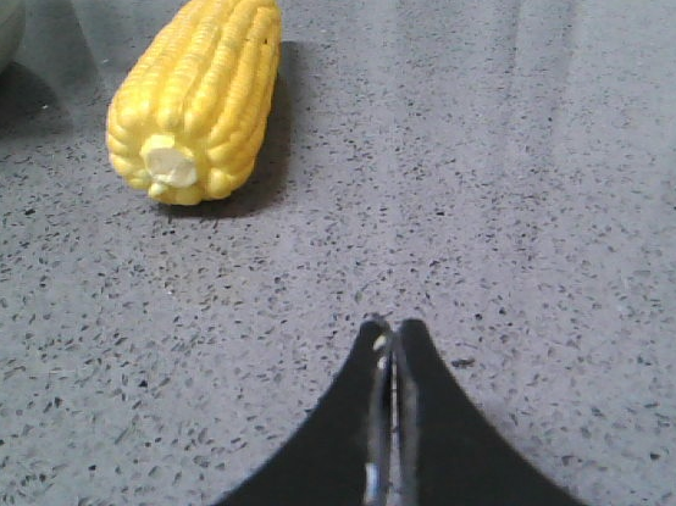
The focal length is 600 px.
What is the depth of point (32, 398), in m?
0.16
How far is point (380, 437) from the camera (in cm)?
8.0
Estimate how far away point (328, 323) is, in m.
0.18
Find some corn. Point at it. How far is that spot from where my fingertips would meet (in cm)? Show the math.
Where the fingertips would meet: pixel (394, 362), depth ≈ 11.7 cm
Corn: pixel (198, 85), depth ≈ 20.1 cm
Ahead = object depth − fingertip depth = 20.1 − 11.7 = 8.4 cm
Right of the fingertips ≈ -6.5 cm
Down from the fingertips ≈ -7.0 cm
Total distance = √(ahead² + right² + down²) = √(8.4² + (-6.5)² + (-7.0)²) = 12.7 cm
